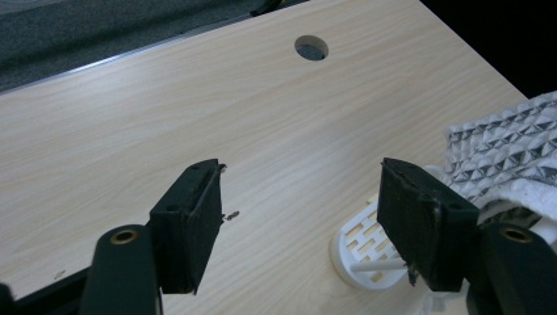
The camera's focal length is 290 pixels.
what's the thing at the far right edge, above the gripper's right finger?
it's a crumpled whitish-grey piece of material with a bumpy, quilted-looking texture.
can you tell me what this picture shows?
a black two-fingered gripper is over a light wood-look tabletop with a round hole in it, next to a cream slotted plastic object and some textured whitish-grey material.
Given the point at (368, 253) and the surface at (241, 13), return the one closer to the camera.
The point at (368, 253)
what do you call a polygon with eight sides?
an octagon
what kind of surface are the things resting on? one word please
table
